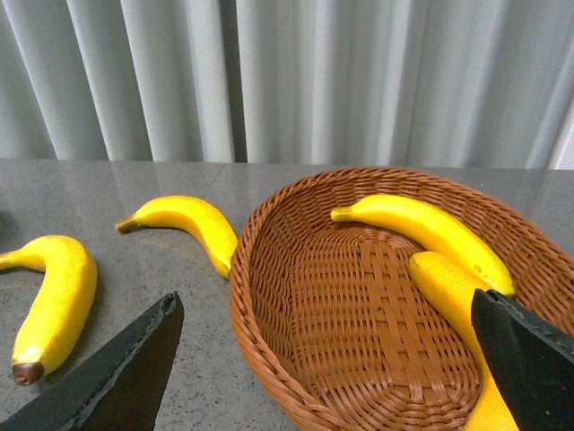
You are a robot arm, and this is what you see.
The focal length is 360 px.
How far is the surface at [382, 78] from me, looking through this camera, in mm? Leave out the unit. 569
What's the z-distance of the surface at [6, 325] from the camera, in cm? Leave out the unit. 29.8
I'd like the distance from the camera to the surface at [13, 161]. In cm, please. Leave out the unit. 64.5
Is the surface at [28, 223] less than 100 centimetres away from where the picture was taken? yes
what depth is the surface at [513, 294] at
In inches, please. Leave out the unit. 10.7
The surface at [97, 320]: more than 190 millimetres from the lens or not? yes
